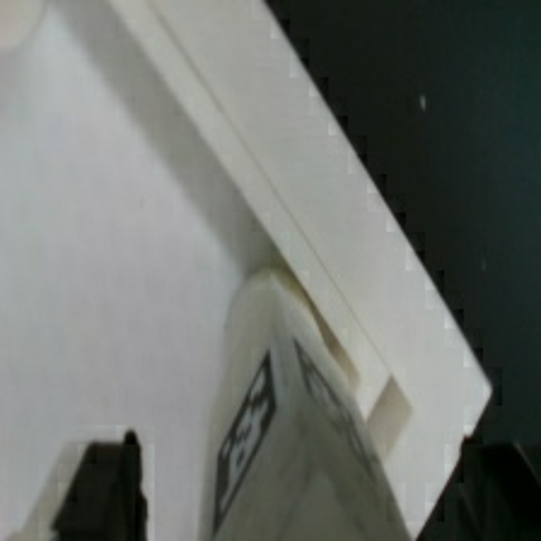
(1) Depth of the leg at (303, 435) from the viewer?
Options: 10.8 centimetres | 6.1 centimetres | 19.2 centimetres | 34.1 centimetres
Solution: 6.1 centimetres
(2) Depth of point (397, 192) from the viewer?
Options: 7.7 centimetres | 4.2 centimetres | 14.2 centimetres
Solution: 14.2 centimetres
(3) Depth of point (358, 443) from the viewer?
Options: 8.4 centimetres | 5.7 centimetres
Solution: 8.4 centimetres
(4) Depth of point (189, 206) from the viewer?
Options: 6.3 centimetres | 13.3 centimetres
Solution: 13.3 centimetres
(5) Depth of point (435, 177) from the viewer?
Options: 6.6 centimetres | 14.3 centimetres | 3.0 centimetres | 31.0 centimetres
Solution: 14.3 centimetres
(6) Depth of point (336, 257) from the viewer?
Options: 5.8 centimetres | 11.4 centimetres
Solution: 11.4 centimetres
